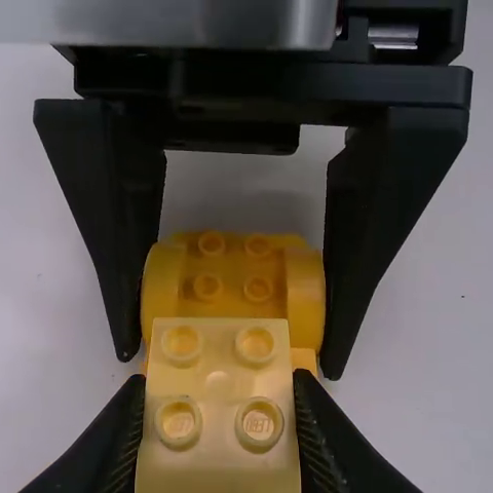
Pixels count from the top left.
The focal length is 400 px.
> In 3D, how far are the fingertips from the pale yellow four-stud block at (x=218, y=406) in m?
~0.003 m.
